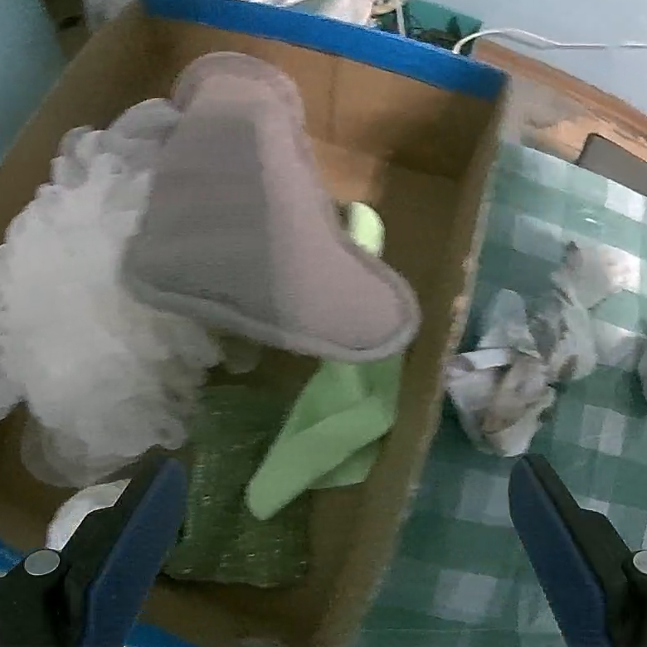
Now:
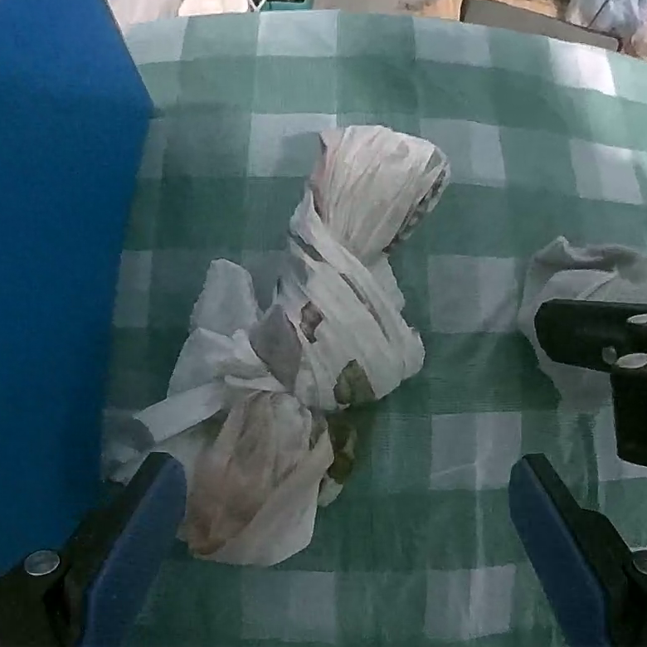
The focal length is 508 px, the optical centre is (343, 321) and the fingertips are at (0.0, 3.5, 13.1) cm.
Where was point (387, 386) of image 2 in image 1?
[578, 376]
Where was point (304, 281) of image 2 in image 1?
[559, 309]
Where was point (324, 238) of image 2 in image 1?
[572, 293]
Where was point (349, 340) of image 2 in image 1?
[575, 344]
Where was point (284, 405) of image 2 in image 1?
[540, 368]
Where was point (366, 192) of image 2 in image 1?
[594, 277]
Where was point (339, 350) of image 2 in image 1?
[570, 347]
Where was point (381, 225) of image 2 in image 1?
[596, 295]
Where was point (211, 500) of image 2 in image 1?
[497, 408]
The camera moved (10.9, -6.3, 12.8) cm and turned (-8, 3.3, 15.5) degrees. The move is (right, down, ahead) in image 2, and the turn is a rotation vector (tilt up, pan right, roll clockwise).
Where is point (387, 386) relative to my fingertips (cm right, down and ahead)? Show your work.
Match in image 1: (578, 376)
Lens distortion: too large to triangulate
Depth by eye ≈ 15.7 cm
Right of the camera = (x - centre x) × depth / focal length = (387 - 343) × 15.7 / 508 = 1.4 cm
Down from the camera = (y - centre y) × depth / focal length = (386 - 321) × 15.7 / 508 = 2.0 cm
From the fingertips = (right, down, depth) - fingertips = (1.4, 2.0, 15.7) - (0.0, 3.5, 13.1) = (1.4, -1.5, 2.6) cm
Would closing now pinch that exact spot? no
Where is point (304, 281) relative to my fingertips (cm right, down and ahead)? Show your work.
Match in image 1: (559, 309)
Lens distortion: too large to triangulate
Depth by eye ≈ 14.5 cm
Right of the camera = (x - centre x) × depth / focal length = (304 - 343) × 14.5 / 508 = -1.1 cm
Down from the camera = (y - centre y) × depth / focal length = (281 - 321) × 14.5 / 508 = -1.1 cm
From the fingertips = (right, down, depth) - fingertips = (-1.1, -1.1, 14.5) - (0.0, 3.5, 13.1) = (-1.1, -4.6, 1.4) cm
Would closing now pinch that exact spot? no
